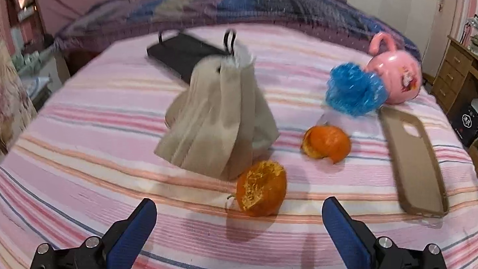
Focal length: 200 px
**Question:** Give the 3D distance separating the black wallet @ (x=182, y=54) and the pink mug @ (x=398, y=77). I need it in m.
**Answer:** roughly 0.30m

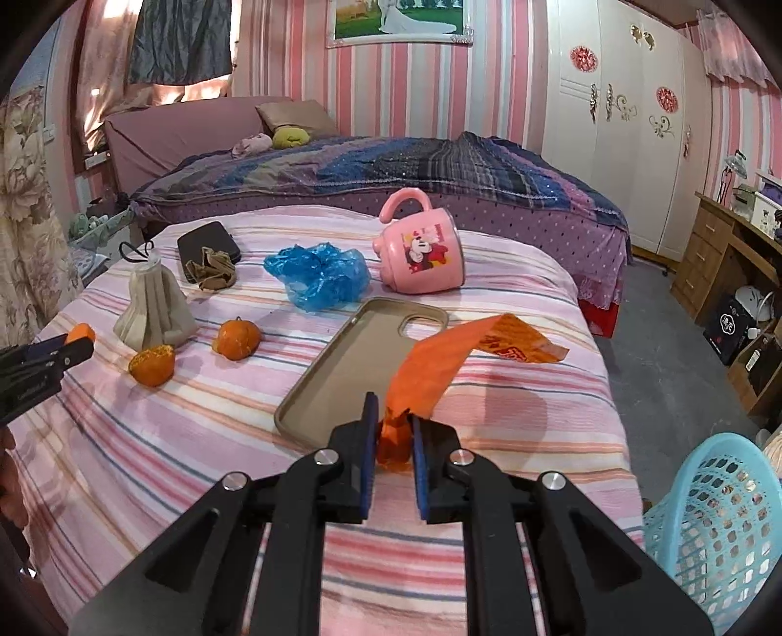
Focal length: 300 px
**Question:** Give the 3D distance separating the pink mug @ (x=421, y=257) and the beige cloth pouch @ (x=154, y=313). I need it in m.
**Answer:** roughly 0.24m

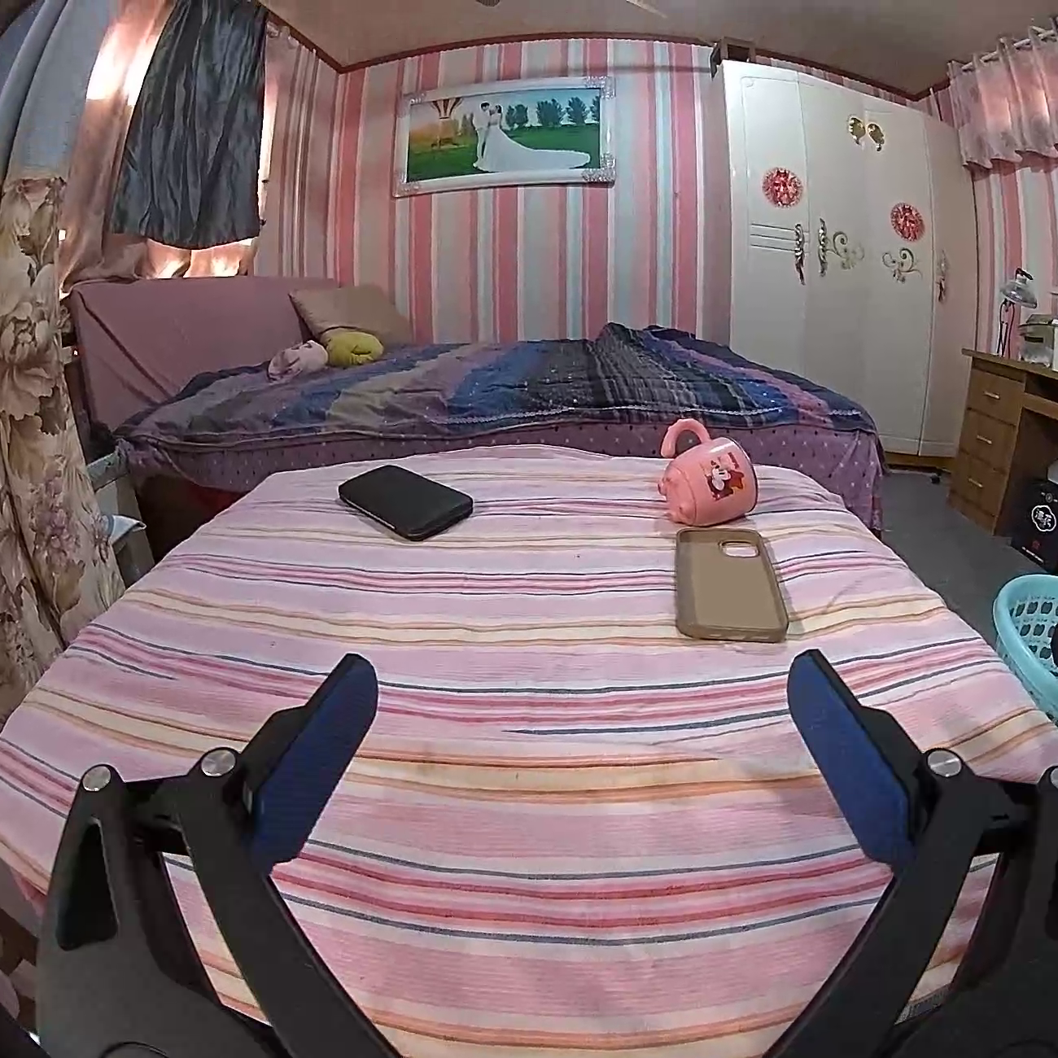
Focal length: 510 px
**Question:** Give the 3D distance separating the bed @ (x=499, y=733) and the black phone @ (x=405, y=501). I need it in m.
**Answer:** roughly 0.31m

